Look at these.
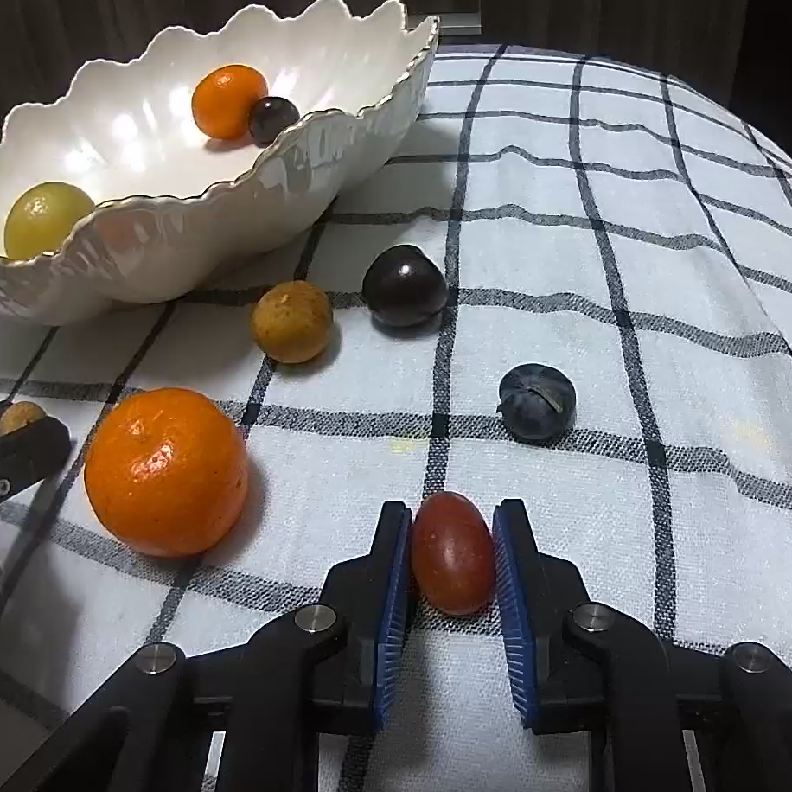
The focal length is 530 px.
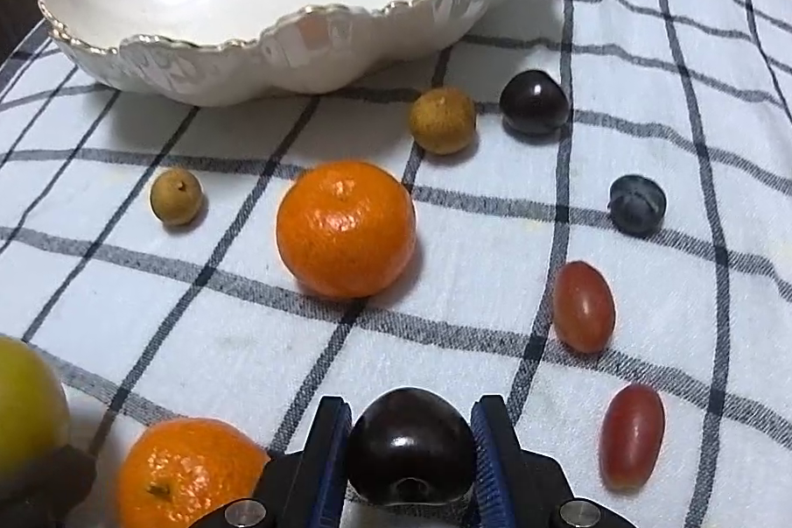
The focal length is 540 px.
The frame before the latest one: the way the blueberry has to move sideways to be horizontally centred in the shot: left.
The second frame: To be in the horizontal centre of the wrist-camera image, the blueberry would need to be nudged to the left.
